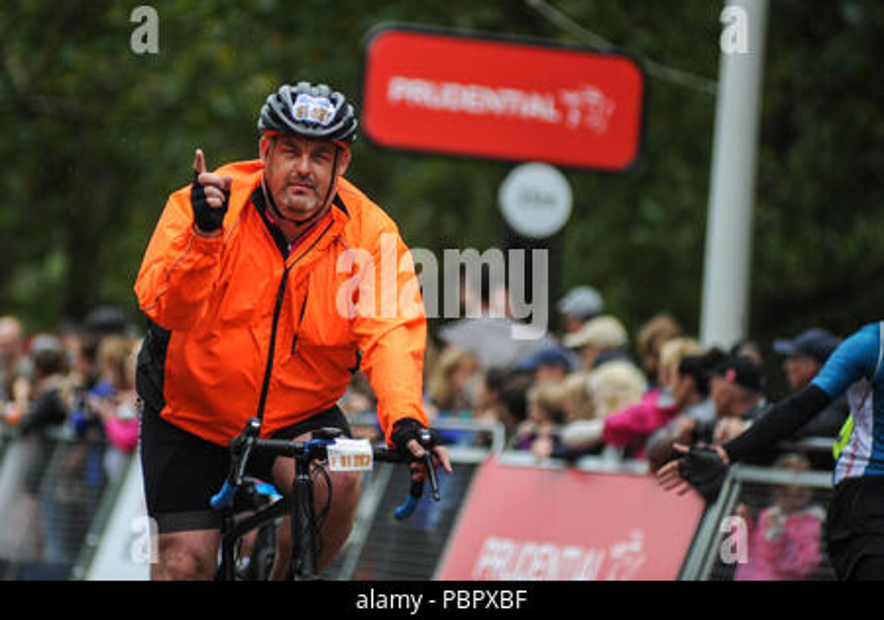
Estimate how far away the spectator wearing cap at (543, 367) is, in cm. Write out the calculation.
Edges: (518, 366), (574, 366)
Physical size ≈ 35.3 cm
Size in pixels = 574 - 518 = 56 px
Focal length ≈ 3370 px
Distance from the camera = focal length * physical size / size in pixels = 3370 * 35.3 / 56 = 2124.3 cm
